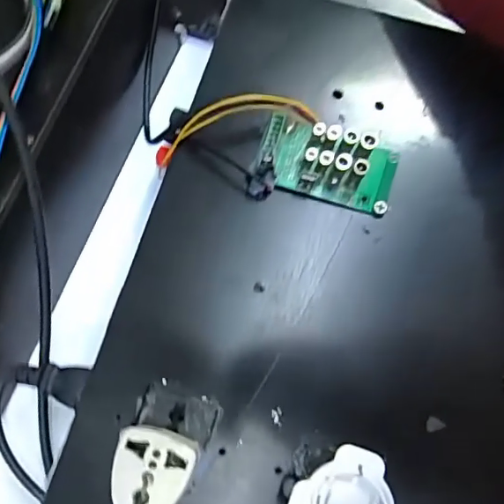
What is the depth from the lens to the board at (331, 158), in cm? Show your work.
Edge pixels: (257, 153), (394, 179)
True size parallel to the image plane: about 7.8 cm
Size in the image = sqrt((394 - 257)^2 + (179 - 153)^2) = 139 px
Focal length: about 500 px
Depth = focal length * true size / size in the image = 500 * 7.8 / 139 = 28.1 cm
